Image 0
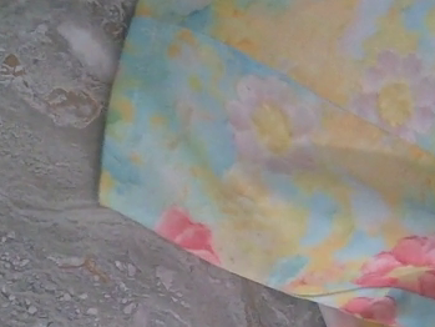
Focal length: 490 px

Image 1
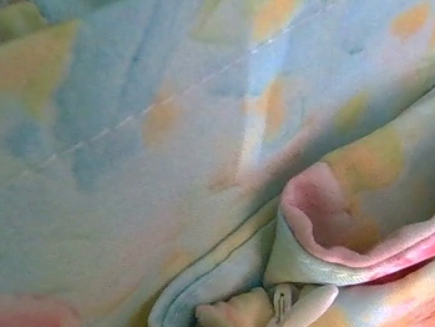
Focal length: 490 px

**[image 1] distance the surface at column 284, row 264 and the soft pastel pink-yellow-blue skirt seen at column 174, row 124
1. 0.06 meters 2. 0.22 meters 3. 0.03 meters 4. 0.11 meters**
3

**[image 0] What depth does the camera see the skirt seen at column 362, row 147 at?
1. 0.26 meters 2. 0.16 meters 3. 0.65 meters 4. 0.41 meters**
1

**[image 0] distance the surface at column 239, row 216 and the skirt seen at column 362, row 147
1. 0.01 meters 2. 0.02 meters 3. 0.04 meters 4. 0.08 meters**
4

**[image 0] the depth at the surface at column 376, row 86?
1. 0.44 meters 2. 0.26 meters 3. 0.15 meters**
2

